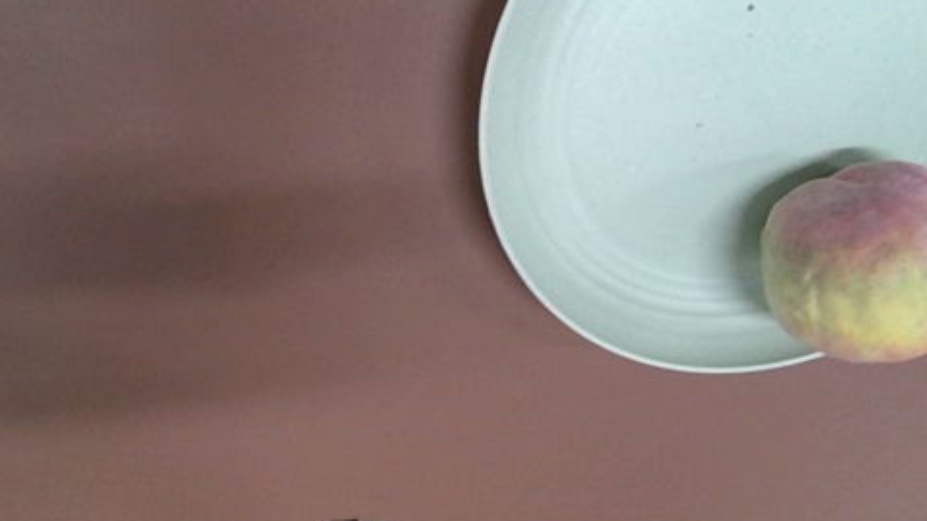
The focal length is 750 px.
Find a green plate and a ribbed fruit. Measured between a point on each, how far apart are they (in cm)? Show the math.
Green plate: pixel (654, 58), depth ≈ 28.3 cm
Ribbed fruit: pixel (879, 262), depth ≈ 25.9 cm
Gap across the image ≈ 10.6 cm
Depth gap = 28.3 - 25.9 = 2.4 cm
Distance = √(gap across the image² + depth gap²) = √(10.6² + 2.4²) = 10.9 cm
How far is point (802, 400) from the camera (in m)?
0.37
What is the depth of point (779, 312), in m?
0.29
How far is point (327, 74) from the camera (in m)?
0.29
